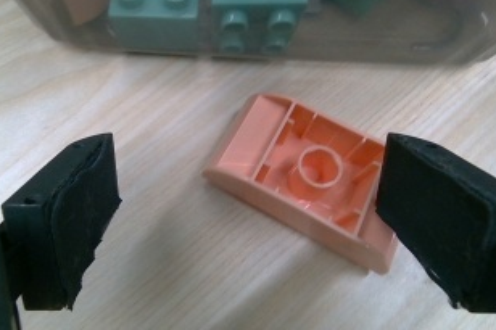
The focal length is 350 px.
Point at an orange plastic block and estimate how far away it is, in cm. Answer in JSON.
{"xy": [293, 163], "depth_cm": 10.8}
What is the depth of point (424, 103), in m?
0.14
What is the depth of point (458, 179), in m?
0.07
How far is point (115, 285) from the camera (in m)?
0.11
